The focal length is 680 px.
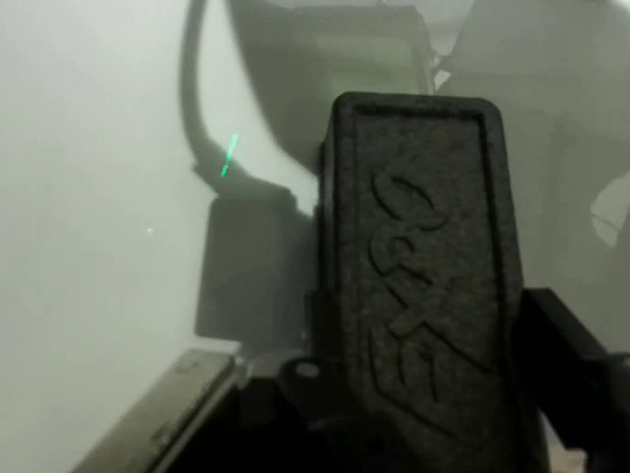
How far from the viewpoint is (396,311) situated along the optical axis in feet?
0.55

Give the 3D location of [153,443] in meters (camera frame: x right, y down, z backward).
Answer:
(-0.024, 0.031, -0.100)

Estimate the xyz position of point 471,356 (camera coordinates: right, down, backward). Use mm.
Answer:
(38, 29, -161)

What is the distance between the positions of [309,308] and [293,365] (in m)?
0.03

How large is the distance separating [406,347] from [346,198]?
0.142 feet

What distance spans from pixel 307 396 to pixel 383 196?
0.268 ft

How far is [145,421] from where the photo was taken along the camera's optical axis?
10.5cm

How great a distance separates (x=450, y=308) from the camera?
16.8 cm

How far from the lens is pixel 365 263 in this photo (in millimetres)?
172

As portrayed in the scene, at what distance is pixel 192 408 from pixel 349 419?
26 millimetres

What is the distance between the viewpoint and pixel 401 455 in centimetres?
9.2

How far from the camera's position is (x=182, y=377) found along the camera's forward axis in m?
0.12

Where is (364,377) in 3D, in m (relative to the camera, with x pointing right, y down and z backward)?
(0.012, 0.033, -0.157)

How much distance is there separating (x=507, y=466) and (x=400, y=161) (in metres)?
0.09

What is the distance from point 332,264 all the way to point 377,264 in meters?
0.01

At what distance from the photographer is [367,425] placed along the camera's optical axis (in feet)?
0.32

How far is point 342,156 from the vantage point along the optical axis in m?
0.19

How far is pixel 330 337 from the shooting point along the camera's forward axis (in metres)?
0.14
